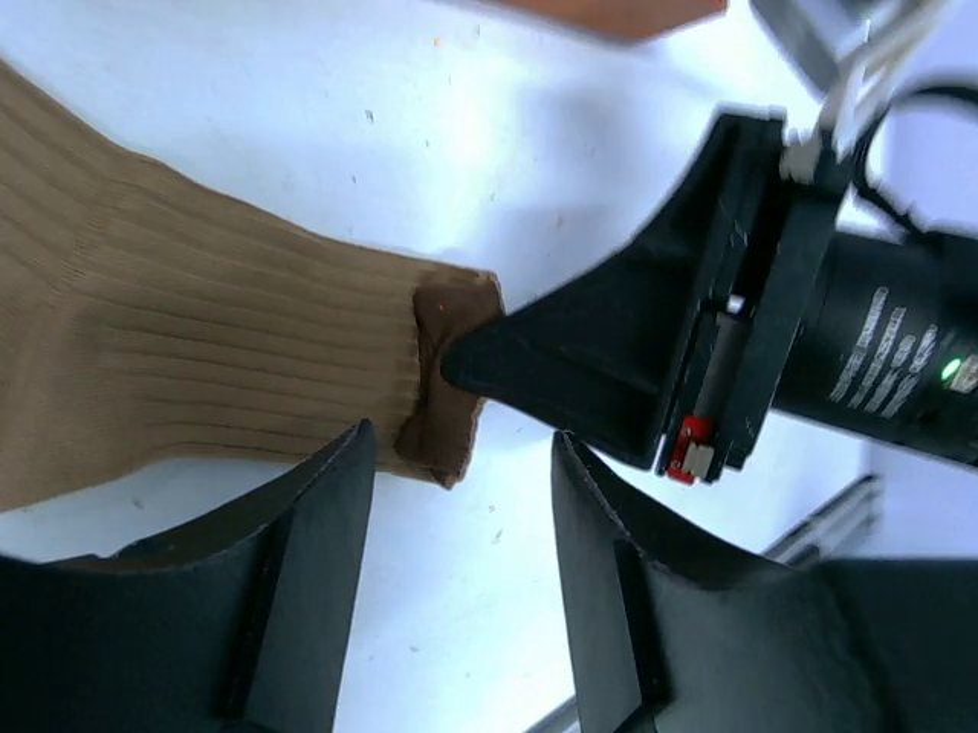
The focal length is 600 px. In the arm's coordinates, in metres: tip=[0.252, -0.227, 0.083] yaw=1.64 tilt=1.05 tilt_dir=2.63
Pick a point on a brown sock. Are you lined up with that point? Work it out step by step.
Brown sock: pixel (178, 321)
Spot straight below the gripper: (324, 410)
Gap right in the image ≈ -0.045 m
Gap up in the image ≈ 0.029 m
Image right, in the arm's axes = (cos(yaw), sin(yaw)) = (cos(1.64), sin(1.64)) = (-0.069, 0.998)
Image up, in the arm's axes = (-sin(yaw), cos(yaw)) = (-0.998, -0.069)
Move = gap right * image right + gap up * image up = -0.045 * (-0.069, 0.998) + 0.029 * (-0.998, -0.069) = (-0.026, -0.047) m
Target = tip + move = (0.252, -0.227) + (-0.026, -0.047) = (0.226, -0.274) m
Distance to move = sqrt((-0.026)^2 + (-0.047)^2) = 0.054 m
Lined up (within 0.02 m)? 0.054 >= 0.02, so no
